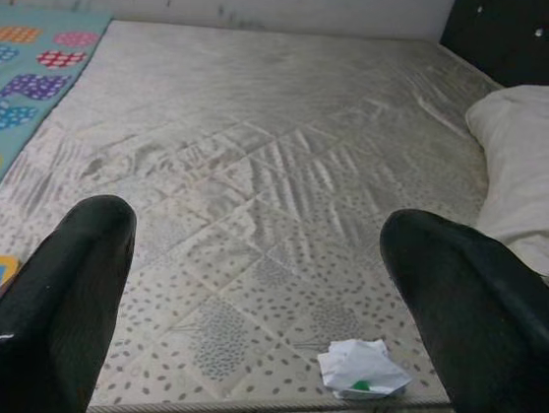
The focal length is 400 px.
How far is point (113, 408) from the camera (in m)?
0.410
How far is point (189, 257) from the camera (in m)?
0.580
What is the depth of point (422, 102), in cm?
113.5
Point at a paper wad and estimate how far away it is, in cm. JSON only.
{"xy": [362, 367], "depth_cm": 43.5}
